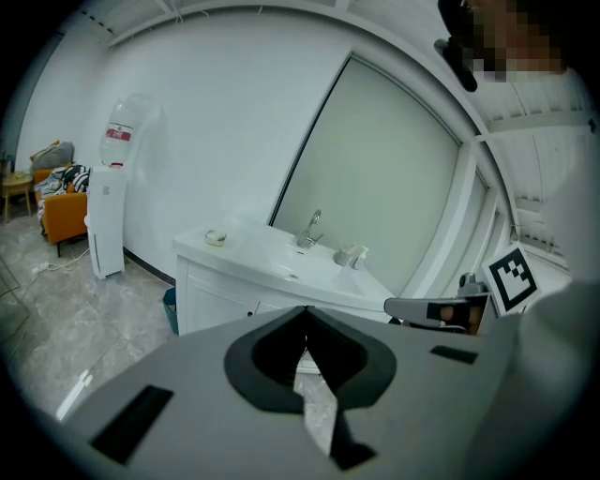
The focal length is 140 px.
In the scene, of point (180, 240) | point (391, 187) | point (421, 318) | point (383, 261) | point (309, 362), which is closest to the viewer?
point (421, 318)

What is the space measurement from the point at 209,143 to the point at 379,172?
1256 millimetres

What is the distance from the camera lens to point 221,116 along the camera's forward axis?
2.224ft

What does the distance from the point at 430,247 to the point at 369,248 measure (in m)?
0.777

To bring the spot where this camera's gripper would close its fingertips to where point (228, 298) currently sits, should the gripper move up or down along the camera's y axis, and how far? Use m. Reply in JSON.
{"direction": "down", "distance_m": 0.174}

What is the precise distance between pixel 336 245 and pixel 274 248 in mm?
529

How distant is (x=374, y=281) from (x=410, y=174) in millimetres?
1006

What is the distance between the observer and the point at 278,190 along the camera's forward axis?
0.879 metres

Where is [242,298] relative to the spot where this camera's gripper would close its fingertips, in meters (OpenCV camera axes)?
(-0.232, 0.170, 0.368)

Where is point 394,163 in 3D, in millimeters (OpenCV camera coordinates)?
(770, -631, 984)

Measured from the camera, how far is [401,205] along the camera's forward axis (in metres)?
1.083

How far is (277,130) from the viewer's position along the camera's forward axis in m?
0.742

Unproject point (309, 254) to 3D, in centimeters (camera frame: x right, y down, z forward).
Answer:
(4.5, 10.0, 86.8)

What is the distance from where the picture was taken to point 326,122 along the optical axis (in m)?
0.873

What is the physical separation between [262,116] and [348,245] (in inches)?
43.75

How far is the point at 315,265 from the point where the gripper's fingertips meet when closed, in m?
0.760

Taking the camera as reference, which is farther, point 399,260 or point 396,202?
point 399,260

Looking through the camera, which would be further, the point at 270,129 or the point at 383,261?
the point at 383,261

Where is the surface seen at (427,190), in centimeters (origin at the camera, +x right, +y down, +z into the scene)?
(121.1, -46.6, 107.3)

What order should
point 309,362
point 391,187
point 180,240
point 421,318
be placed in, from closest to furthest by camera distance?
point 421,318, point 180,240, point 309,362, point 391,187

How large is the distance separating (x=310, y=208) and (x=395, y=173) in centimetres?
79.1

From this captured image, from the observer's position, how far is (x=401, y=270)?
1.262 meters

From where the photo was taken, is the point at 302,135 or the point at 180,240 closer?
the point at 180,240

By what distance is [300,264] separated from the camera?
83.8 centimetres

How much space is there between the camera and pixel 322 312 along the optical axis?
0.321 feet

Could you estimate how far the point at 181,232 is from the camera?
33.38 inches

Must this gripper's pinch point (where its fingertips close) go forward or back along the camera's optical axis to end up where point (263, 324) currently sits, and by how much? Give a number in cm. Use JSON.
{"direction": "back", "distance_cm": 3.3}
